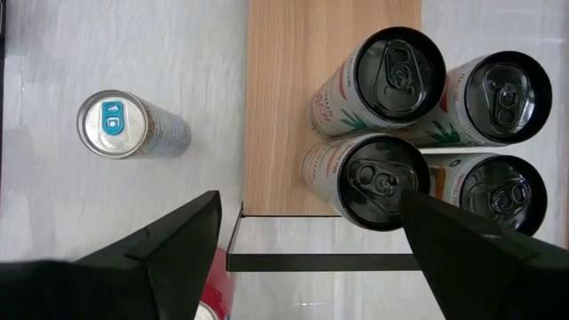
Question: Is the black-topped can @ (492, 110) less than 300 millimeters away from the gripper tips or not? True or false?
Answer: true

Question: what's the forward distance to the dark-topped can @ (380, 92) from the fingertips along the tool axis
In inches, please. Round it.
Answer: 3 inches

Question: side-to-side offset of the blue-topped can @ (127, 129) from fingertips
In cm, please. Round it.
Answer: left by 13 centimeters

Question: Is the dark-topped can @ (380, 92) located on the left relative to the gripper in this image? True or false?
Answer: false

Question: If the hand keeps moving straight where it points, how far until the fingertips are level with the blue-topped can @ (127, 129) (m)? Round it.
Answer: 0.11 meters

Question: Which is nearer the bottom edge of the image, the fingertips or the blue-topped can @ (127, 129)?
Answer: the fingertips

